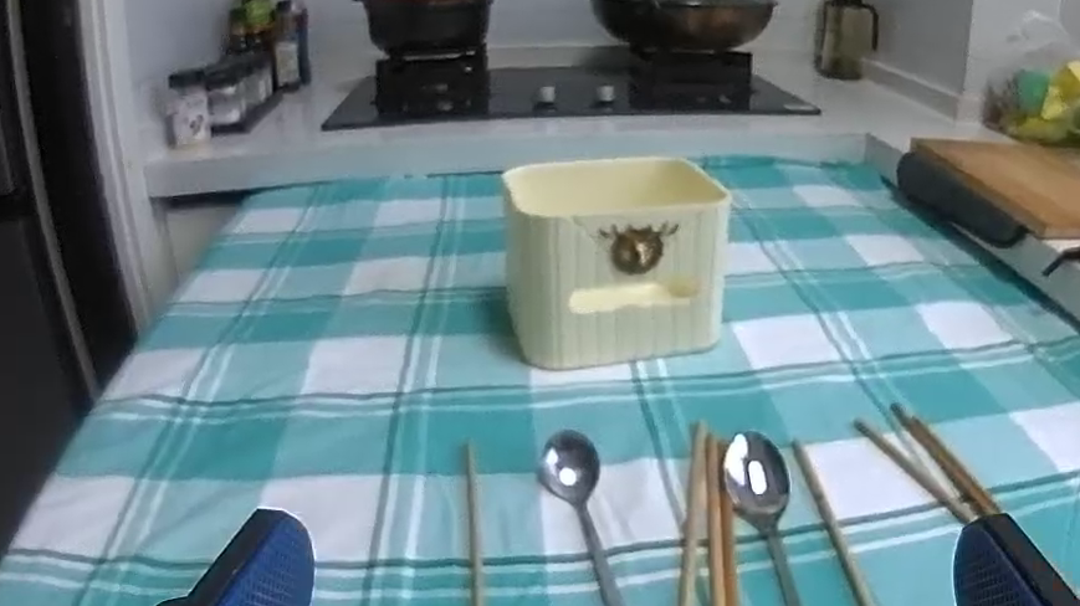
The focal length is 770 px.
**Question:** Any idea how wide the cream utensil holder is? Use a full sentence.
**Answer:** The real-world width of the cream utensil holder is close to 0.159 m.

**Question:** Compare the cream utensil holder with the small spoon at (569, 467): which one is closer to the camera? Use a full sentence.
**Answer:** Measured from the camera, the closer of the cream utensil holder and the small spoon at (569, 467) is the small spoon.

